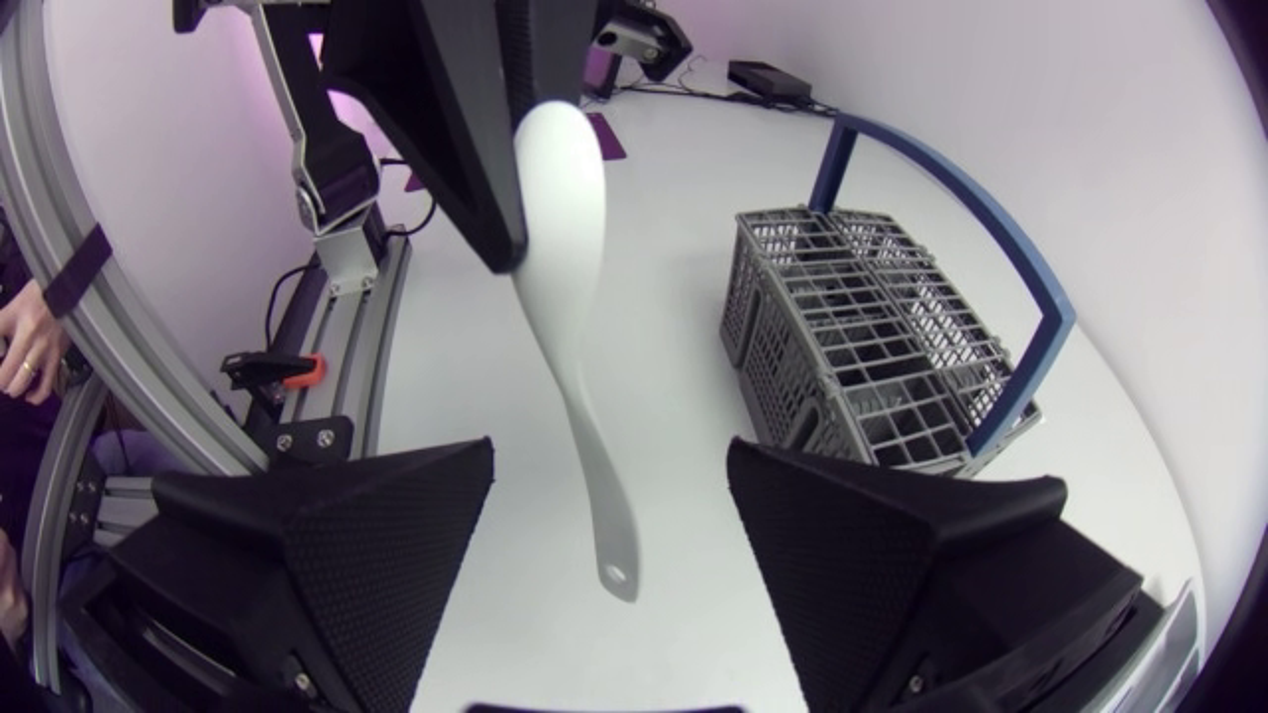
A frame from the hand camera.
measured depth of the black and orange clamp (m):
0.298
